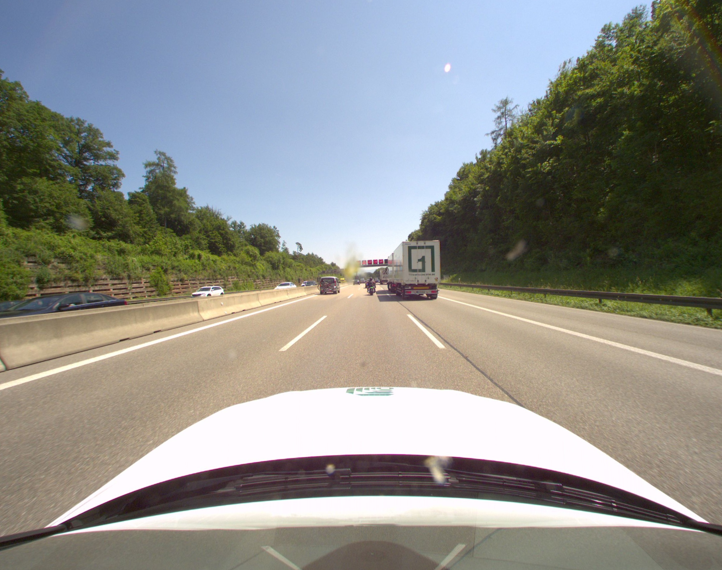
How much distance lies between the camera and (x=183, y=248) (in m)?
50.7

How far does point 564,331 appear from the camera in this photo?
25.5 ft

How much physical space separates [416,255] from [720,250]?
13523mm

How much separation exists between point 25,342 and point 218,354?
351cm

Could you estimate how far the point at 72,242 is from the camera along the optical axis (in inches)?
1202

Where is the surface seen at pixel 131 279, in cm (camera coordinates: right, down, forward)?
(-2835, -67, 3670)

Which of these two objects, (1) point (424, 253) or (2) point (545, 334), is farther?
(1) point (424, 253)

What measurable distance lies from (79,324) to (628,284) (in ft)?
67.9

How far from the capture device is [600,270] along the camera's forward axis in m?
17.0

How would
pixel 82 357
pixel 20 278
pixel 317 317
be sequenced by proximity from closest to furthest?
pixel 82 357
pixel 317 317
pixel 20 278

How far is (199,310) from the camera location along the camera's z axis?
1155 centimetres

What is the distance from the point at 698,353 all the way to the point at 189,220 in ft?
302

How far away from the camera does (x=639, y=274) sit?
1440 cm

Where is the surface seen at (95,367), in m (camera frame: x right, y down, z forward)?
(-4.82, 1.48, 5.45)

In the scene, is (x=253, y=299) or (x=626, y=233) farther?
(x=626, y=233)

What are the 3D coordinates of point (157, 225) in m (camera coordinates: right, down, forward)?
(-46.53, -13.56, 67.59)

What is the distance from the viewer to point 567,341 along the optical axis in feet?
21.6

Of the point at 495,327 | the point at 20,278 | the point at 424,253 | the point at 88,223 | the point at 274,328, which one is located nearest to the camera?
the point at 495,327

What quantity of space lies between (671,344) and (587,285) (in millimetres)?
11757

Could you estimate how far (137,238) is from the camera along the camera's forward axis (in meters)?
60.4

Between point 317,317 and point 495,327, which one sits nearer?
point 495,327

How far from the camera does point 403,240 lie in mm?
19271

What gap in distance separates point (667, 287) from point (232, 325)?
1738 centimetres
